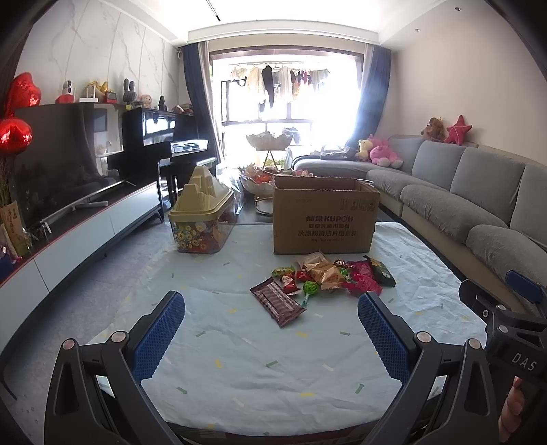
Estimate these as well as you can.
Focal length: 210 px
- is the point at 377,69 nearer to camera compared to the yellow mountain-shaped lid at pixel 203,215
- nope
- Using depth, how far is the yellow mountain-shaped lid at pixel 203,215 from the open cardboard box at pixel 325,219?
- Somewhere around 258 mm.
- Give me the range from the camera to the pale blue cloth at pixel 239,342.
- I'd say 257 mm.
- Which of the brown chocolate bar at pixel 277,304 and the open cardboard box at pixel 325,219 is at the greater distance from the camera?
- That would be the open cardboard box.
